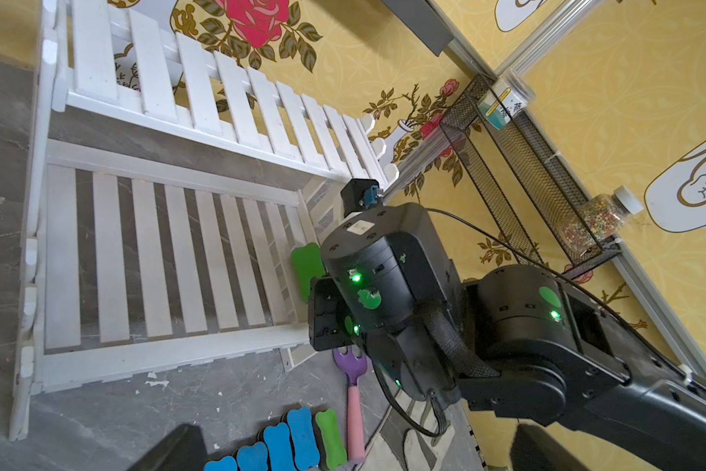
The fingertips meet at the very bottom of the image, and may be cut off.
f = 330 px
Prompt: How much farther forward along the tool axis is the blue eraser seen at column 277, row 436 than the fingertips, in millimetres?
Response: 216 millimetres more.

Prompt: In the left-right direction, how far is the green eraser seen at column 326, row 418 from the fingers, in millimetres?
Response: From here, 38 millimetres left.

Prompt: Does reaching the blue eraser seen at column 277, row 436 mean moving the hand left or right?
Response: Going by the photo, left.

